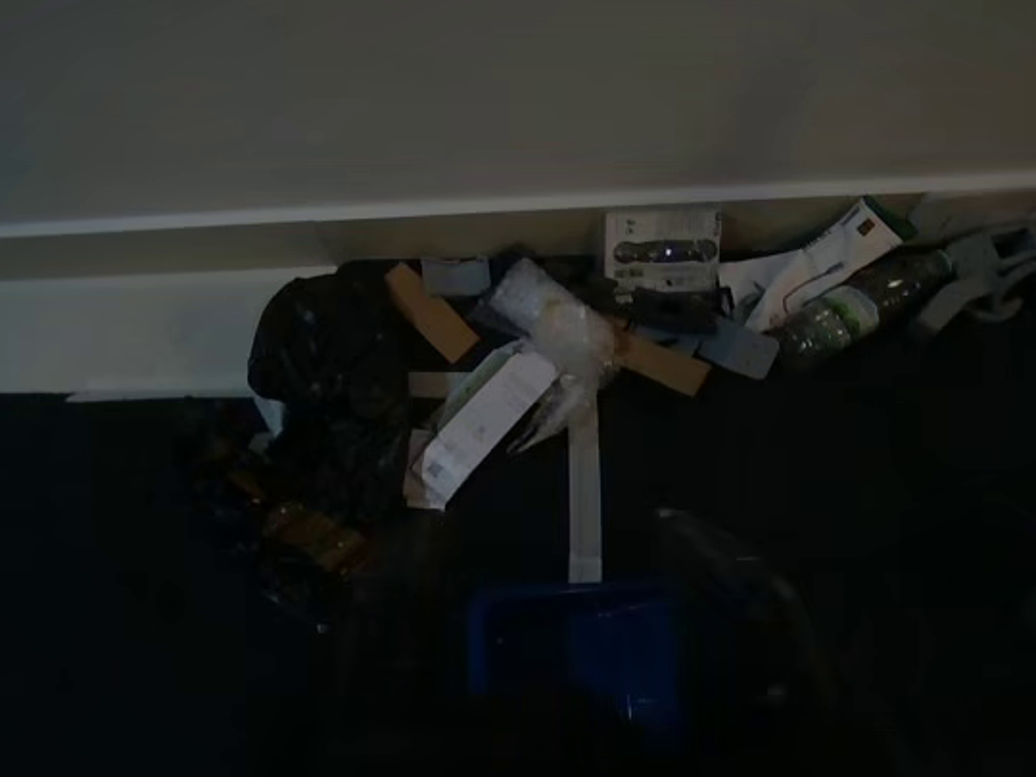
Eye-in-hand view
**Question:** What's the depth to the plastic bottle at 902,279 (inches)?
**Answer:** 29.0 in.

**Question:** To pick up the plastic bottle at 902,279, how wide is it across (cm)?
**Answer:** 5.3 cm.

